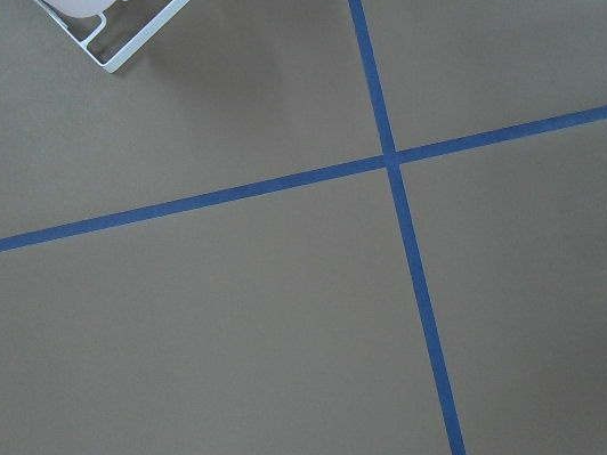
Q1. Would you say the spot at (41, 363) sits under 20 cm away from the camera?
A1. No

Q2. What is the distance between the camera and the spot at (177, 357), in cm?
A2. 41.1 cm

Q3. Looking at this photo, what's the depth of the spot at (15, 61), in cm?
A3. 44.8 cm

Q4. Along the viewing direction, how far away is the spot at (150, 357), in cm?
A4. 41.3 cm

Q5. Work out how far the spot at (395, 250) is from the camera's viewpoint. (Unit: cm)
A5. 40.1 cm

